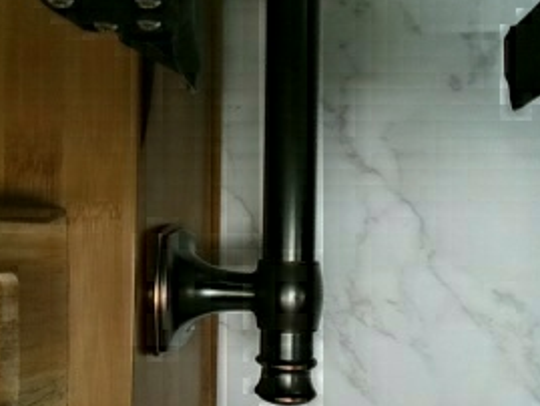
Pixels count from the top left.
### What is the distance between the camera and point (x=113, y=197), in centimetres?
20.4 cm.

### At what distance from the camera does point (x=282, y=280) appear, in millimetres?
240 mm.

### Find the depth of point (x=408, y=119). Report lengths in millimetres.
316 mm.

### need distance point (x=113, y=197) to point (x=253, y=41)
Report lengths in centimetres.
15.4 cm.

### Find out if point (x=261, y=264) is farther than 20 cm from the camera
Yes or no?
Yes.

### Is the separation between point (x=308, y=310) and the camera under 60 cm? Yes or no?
Yes.

